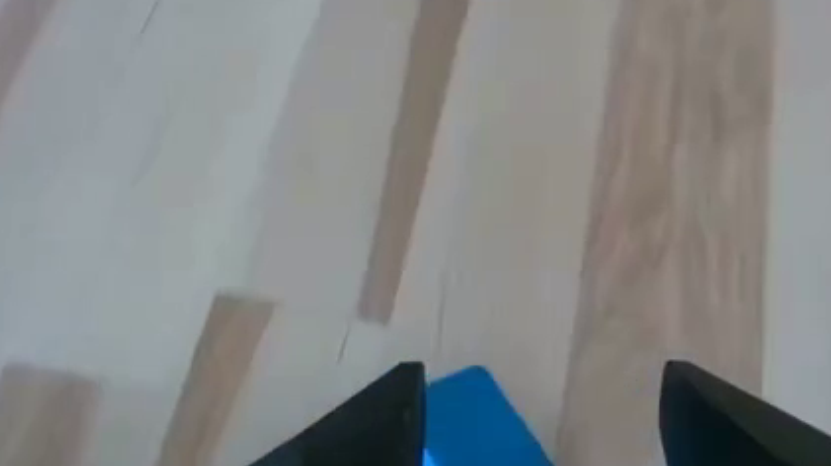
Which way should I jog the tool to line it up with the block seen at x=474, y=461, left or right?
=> left
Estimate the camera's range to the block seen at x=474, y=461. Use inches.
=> 5.2 inches
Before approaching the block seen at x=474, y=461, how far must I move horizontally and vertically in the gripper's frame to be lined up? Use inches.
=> 0.5 inches left; 1.0 inches down
